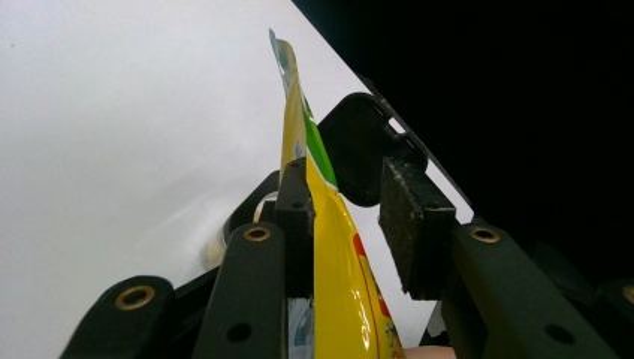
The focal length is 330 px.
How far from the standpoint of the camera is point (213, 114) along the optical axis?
0.327m

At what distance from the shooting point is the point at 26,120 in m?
0.241

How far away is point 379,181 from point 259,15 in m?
0.313

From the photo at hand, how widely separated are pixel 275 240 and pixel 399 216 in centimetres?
3.8

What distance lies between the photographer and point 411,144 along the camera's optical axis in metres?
0.208

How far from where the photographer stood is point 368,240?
1.197ft

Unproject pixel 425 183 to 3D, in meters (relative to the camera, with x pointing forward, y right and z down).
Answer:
(0.091, 0.030, 0.001)

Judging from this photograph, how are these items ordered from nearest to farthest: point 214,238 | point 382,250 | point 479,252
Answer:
1. point 479,252
2. point 214,238
3. point 382,250

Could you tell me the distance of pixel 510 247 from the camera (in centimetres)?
7.0

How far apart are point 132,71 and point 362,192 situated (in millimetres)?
242

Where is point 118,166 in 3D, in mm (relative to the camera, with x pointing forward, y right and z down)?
(261, -160, -11)

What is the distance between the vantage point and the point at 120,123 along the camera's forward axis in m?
0.276

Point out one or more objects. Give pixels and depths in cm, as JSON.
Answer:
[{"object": "bag", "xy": [329, 247], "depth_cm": 8.3}]

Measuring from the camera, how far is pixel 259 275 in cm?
6.1

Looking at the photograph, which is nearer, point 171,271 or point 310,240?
point 310,240

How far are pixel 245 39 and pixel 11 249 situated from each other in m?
0.305

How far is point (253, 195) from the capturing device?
0.223m
